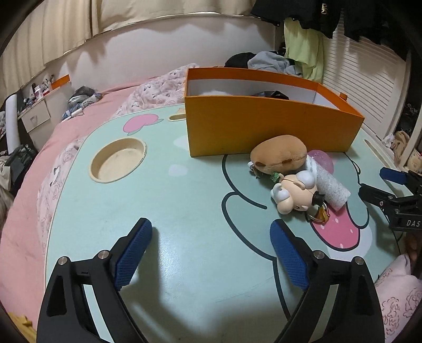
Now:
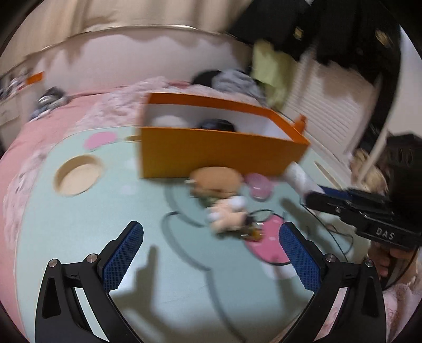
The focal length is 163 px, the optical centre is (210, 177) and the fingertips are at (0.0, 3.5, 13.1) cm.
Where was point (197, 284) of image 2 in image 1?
[263, 275]
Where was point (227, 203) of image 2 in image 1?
[297, 178]
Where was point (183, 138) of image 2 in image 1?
[236, 107]
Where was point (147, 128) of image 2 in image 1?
[193, 98]
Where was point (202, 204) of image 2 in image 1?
[265, 182]
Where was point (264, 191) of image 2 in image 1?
[327, 168]
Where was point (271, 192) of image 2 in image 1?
[333, 169]
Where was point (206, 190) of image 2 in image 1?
[270, 164]
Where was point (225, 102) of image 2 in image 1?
[270, 75]
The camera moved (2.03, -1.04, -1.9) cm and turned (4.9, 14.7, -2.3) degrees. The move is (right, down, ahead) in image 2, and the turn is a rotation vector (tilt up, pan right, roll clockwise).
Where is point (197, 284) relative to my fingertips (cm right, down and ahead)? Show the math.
Match in image 1: (263, 275)
Lens distortion: too large to triangulate
Depth by eye ≈ 11.3 cm
Right of the camera ≈ -1.0 cm
Down from the camera ≈ 8.8 cm
Offset = (right, down, depth) - fingertips = (-1.0, 8.8, 11.3) - (0.0, 3.5, 13.1) = (-1.0, 5.3, -1.8) cm
Would the fingertips close on that exact spot? no
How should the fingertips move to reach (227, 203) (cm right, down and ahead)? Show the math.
Match in image 1: (297, 178)
Lens distortion: too large to triangulate
Depth by eye ≈ 14.9 cm
Right of the camera = (x - centre x) × depth / focal length = (227 - 210) × 14.9 / 163 = 1.6 cm
Down from the camera = (y - centre y) × depth / focal length = (203 - 177) × 14.9 / 163 = 2.4 cm
Offset = (right, down, depth) - fingertips = (1.6, 2.4, 14.9) - (0.0, 3.5, 13.1) = (1.6, -1.1, 1.8) cm
Would the fingertips close on that exact spot? no
